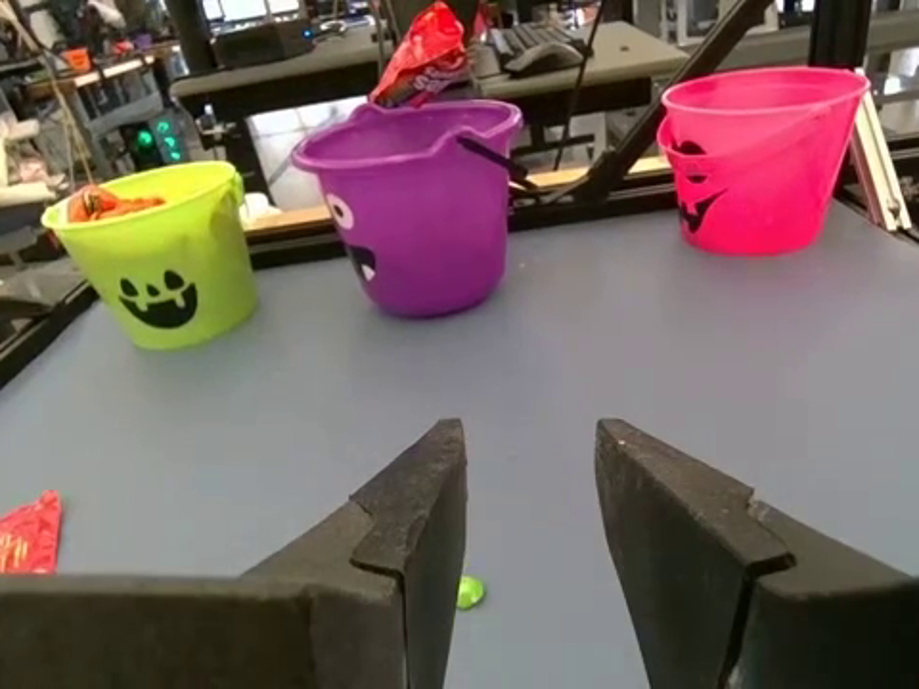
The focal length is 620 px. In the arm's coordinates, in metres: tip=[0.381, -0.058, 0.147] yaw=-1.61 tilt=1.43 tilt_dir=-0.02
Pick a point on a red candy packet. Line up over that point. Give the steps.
Red candy packet: at (425, 67)
Where the gripper would land: below the image
Offset right in the image ~ -0.036 m
Offset up in the image ~ 0.340 m
Image right, in the arm's axes = (cos(yaw), sin(yaw)) = (cos(-1.61), sin(-1.61)) = (-0.039, -0.999)
Image up, in the arm's axes = (-sin(yaw), cos(yaw)) = (0.999, -0.039)
Move = offset right * image right + offset up * image up = -0.036 * (-0.039, -0.999) + 0.340 * (0.999, -0.039) = (0.341, 0.023) m
New position = tip + move = (0.381, -0.058) + (0.341, 0.023) = (0.722, -0.035) m
Distance to move = sqrt(0.341**2 + 0.023**2) = 0.342 m
Lined up to begin with (within 0.02 m)? 0.342 >= 0.02, so no
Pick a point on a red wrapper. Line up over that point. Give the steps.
Red wrapper: at (8, 546)
Where the gripper would land: below the image
Offset right in the image ~ -0.279 m
Offset up in the image ~ 0.147 m
Image right, in the arm's axes = (cos(yaw), sin(yaw)) = (cos(-1.61), sin(-1.61)) = (-0.039, -0.999)
Image up, in the arm's axes = (-sin(yaw), cos(yaw)) = (0.999, -0.039)
Move = offset right * image right + offset up * image up = -0.279 * (-0.039, -0.999) + 0.147 * (0.999, -0.039) = (0.158, 0.273) m
New position = tip + move = (0.381, -0.058) + (0.158, 0.273) = (0.539, 0.215) m
Distance to move = sqrt(0.158**2 + 0.273**2) = 0.315 m
Lined up to begin with (within 0.02 m)? 0.315 >= 0.02, so no
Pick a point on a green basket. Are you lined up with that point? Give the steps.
Green basket: at (161, 257)
Where the gripper would land: below the image
Offset right in the image ~ -0.254 m
Offset up in the image ~ 0.346 m
Image right, in the arm's axes = (cos(yaw), sin(yaw)) = (cos(-1.61), sin(-1.61)) = (-0.039, -0.999)
Image up, in the arm's axes = (-sin(yaw), cos(yaw)) = (0.999, -0.039)
Move = offset right * image right + offset up * image up = -0.254 * (-0.039, -0.999) + 0.346 * (0.999, -0.039) = (0.356, 0.240) m
New position = tip + move = (0.381, -0.058) + (0.356, 0.240) = (0.737, 0.182) m
Distance to move = sqrt(0.356**2 + 0.240**2) = 0.429 m
Lined up (within 0.02 m)? 0.429 >= 0.02, so no
